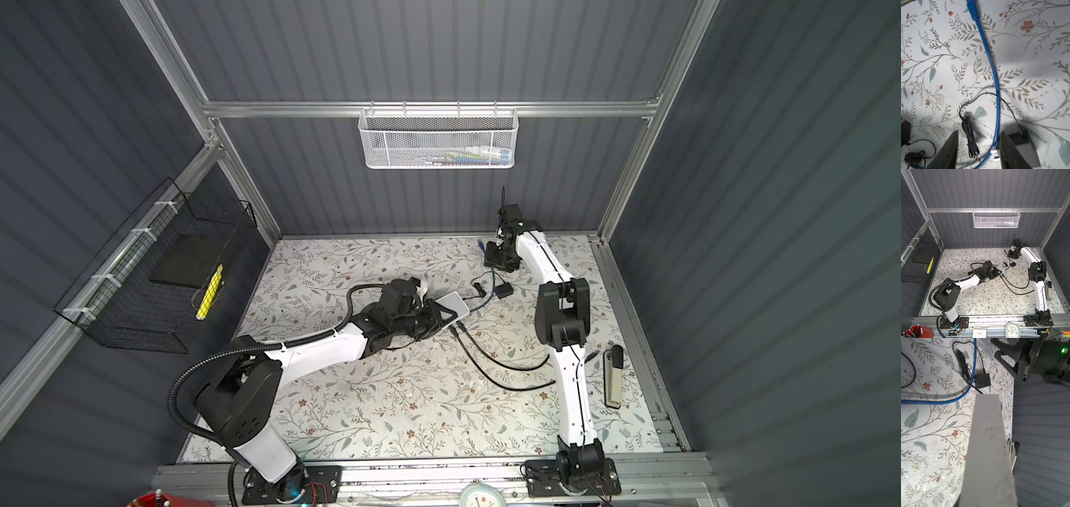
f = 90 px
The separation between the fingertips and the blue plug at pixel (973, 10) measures 159 millimetres.
